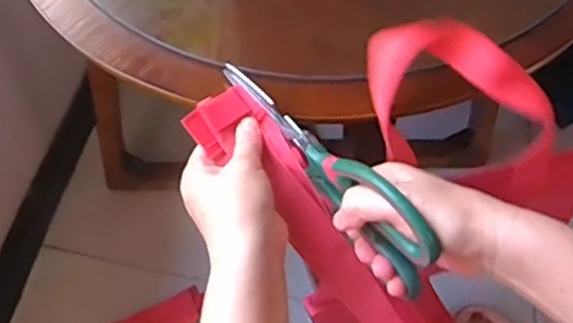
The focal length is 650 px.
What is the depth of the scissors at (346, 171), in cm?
42.1
